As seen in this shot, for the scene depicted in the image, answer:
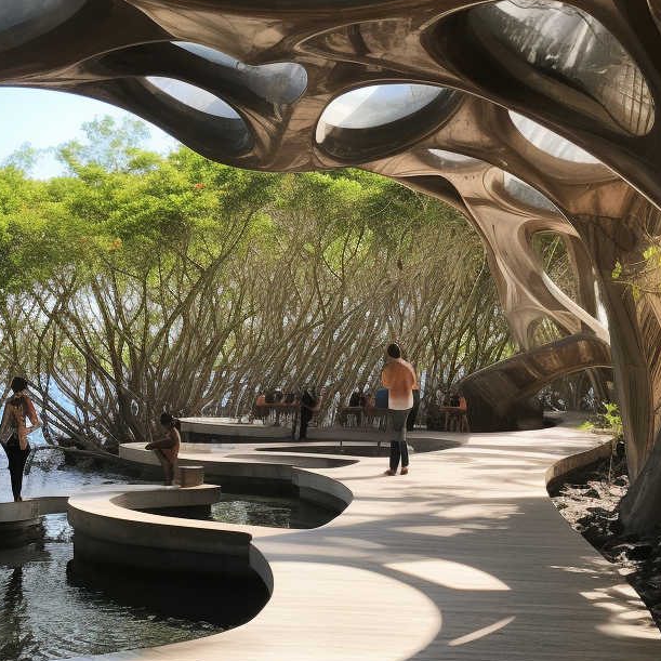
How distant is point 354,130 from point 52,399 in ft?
28.8

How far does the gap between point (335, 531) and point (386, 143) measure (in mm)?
6413

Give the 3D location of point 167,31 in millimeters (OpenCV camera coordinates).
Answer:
(-1253, -2290, 7922)

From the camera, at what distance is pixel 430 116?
37.9ft

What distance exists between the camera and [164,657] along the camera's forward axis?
4.31 metres

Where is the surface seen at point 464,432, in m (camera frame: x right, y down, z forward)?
(2.29, 1.74, 17.97)

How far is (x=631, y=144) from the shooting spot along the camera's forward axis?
7415mm

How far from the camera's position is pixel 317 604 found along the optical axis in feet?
16.4

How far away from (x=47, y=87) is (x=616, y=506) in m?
6.88

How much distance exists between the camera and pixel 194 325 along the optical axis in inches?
779

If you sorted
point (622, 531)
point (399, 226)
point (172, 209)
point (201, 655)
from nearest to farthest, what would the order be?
point (201, 655) → point (622, 531) → point (172, 209) → point (399, 226)

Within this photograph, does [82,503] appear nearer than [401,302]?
Yes

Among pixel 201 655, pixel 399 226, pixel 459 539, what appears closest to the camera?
pixel 201 655

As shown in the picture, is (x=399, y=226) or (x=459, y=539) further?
(x=399, y=226)

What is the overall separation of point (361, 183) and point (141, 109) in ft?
31.1

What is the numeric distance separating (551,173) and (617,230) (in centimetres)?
102

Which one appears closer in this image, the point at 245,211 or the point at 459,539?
the point at 459,539

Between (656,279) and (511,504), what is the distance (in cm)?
229

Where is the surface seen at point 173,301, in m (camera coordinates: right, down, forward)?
(-3.04, -0.57, 20.10)

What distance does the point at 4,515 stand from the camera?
31.1 feet

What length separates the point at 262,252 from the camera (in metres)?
20.8

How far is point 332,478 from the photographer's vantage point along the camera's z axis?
1020 centimetres

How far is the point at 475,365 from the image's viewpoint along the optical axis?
2209 centimetres
